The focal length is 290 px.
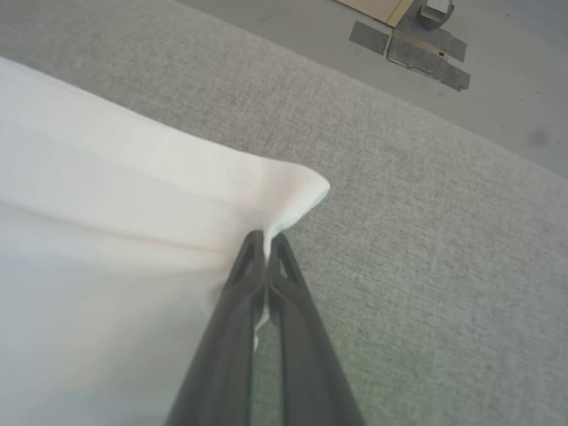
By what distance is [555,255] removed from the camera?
137 mm

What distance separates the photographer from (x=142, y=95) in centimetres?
11.1

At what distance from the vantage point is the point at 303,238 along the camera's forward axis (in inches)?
4.30

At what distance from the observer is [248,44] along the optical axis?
136mm

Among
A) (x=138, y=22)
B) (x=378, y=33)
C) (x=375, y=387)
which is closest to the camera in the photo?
(x=375, y=387)

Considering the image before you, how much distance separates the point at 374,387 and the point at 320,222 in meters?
0.06

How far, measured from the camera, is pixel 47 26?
0.11 metres

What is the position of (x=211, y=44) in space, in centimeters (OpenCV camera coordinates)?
(-3.3, -7.7, 13.0)

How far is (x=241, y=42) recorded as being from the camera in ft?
0.44

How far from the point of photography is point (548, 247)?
5.39 inches

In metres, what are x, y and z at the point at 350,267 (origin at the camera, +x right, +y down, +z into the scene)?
(0.024, 0.020, 0.110)

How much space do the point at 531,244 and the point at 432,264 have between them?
2.06 inches

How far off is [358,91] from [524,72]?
0.72 meters

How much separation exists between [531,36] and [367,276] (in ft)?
2.79

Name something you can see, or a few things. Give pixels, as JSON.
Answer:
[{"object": "garment", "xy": [53, 236]}]

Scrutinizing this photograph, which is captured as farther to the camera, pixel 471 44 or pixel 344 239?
pixel 471 44

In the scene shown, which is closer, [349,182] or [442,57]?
[349,182]

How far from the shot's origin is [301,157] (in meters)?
0.12
